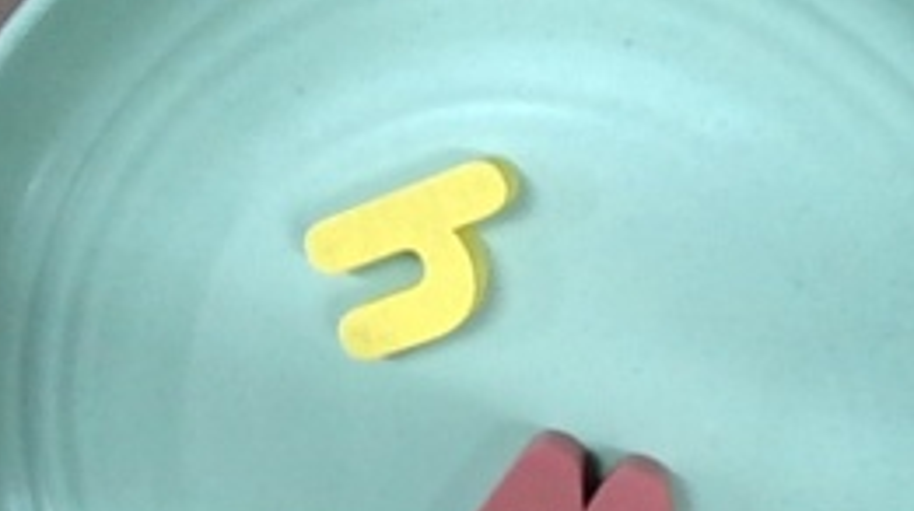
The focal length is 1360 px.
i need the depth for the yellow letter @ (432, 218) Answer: Approx. 20.5 centimetres.
